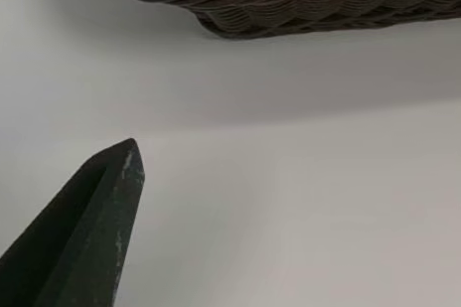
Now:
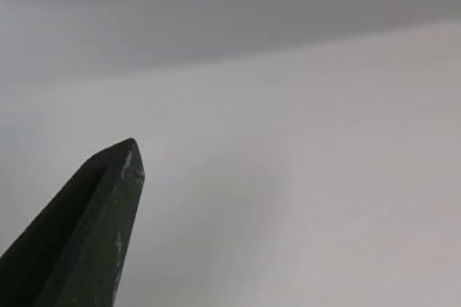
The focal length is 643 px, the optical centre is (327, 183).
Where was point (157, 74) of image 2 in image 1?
[222, 131]
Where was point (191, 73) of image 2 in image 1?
[253, 132]
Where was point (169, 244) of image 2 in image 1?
[226, 292]
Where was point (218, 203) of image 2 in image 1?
[273, 255]
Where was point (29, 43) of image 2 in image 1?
[105, 96]
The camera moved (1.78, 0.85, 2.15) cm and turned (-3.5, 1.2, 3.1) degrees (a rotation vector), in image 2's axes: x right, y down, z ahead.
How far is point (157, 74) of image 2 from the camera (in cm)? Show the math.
Same point in image 1: (222, 131)
Lens distortion: small
With the camera's turn undone = (222, 131) rotated by (3.5, -1.2, -3.1) degrees = (204, 97)
Shift in x = 204 − 157 = 47 px
Pixels from centre = 204 − 327 = -123 px
Depth = (focal length × move right − pixels from centre × move ahead) ÷ shift = (643 × 1.78 − (-123) × 2.15) ÷ 47 = (1144.54 − (-264.45)) ÷ 47 = 1408.99 ÷ 47 = 30.0 cm
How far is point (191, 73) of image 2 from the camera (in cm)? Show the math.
Same point in image 1: (253, 132)
Lens distortion: small
With the camera's turn undone = (253, 132) rotated by (3.5, -1.2, -3.1) degrees = (235, 97)
Shift in x = 235 − 191 = 44 px
Pixels from centre = 235 − 327 = -92 px
Depth = (focal length × move right − pixels from centre × move ahead) ÷ shift = (643 × 1.78 − (-92) × 2.15) ÷ 44 = (1144.54 − (-197.8)) ÷ 44 = 1342.34 ÷ 44 = 30.5 cm
